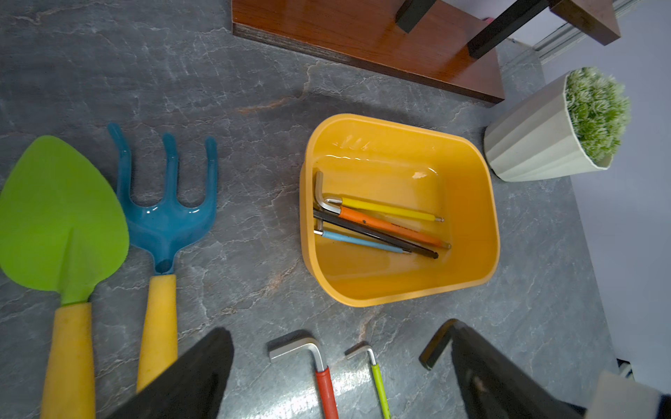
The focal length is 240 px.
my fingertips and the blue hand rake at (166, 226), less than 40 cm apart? yes
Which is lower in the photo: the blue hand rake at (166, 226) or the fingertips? the fingertips
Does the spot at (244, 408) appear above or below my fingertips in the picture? below
